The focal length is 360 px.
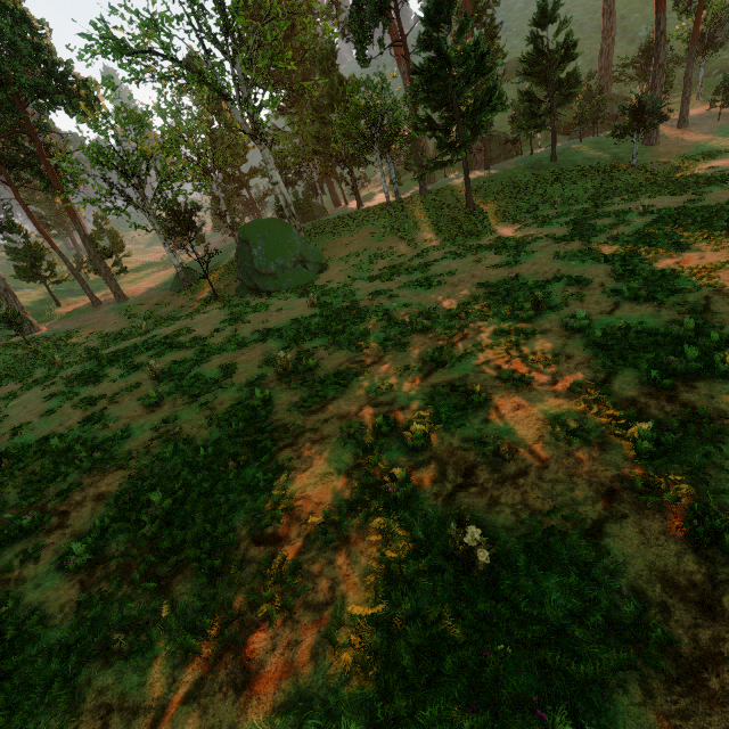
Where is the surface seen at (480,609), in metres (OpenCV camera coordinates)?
(1.44, 3.05, 4.54)

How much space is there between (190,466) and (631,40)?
277 ft

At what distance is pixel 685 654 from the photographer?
12.1 feet

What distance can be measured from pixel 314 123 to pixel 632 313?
42.0m

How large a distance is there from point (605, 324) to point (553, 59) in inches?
1304

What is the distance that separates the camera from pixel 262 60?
80.0 ft

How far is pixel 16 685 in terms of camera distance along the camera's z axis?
5.10 m

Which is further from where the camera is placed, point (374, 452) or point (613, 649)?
point (374, 452)

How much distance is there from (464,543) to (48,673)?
6186 mm

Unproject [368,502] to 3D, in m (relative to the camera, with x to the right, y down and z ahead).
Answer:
(0.07, 2.52, 6.63)

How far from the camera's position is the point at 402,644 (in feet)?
14.5

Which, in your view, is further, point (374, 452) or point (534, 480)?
point (374, 452)

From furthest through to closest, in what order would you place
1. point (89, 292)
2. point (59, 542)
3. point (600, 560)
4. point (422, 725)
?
point (89, 292) > point (59, 542) > point (600, 560) > point (422, 725)

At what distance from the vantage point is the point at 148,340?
827 inches

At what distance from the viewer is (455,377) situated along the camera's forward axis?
32.4 ft

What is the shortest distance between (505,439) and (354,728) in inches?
198

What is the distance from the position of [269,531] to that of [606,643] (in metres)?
5.07

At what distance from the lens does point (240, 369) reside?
541 inches

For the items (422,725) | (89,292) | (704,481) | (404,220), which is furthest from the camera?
(89,292)

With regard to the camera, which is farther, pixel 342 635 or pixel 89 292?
pixel 89 292

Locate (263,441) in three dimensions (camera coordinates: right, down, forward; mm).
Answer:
(-2506, 1912, 9062)

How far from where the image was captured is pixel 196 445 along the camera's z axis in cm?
966

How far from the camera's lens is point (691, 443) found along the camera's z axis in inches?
233
